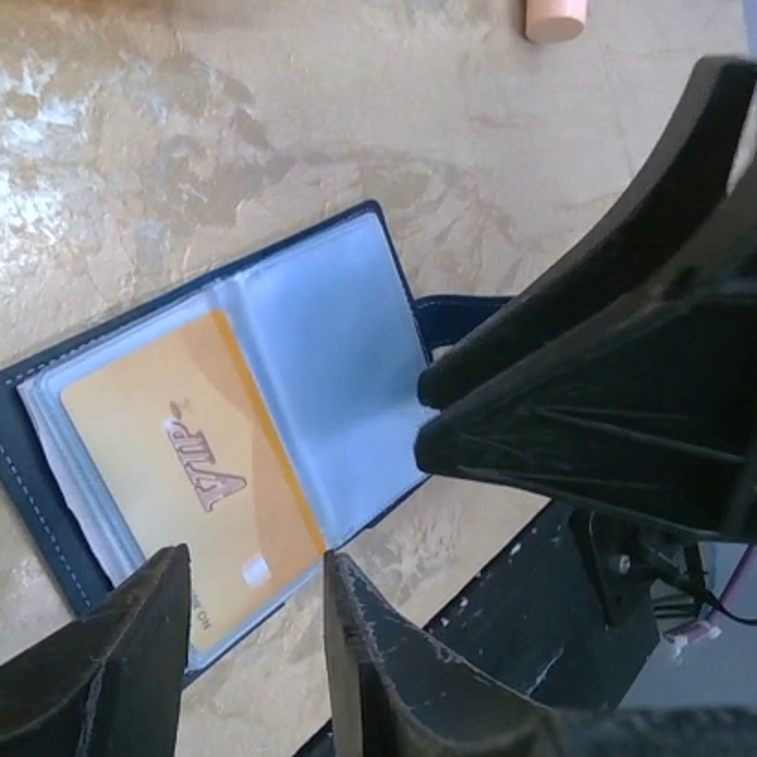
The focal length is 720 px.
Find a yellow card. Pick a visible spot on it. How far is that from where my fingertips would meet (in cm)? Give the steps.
Where the fingertips would meet: at (253, 566), depth: about 14.8 cm
Yellow card: at (174, 422), depth: about 19.7 cm
Ahead = object depth - fingertip depth = 19.7 - 14.8 = 4.9 cm
Right of the fingertips: about -2.5 cm
Down from the fingertips: about -3.1 cm
Total distance = sqrt(ahead^2 + right^2 + down^2) = sqrt(4.9^2 + (-2.5)^2 + (-3.1)^2) = 6.3 cm
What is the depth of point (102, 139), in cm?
19.4
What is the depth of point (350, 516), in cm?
24.1
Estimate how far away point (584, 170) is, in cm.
36.2
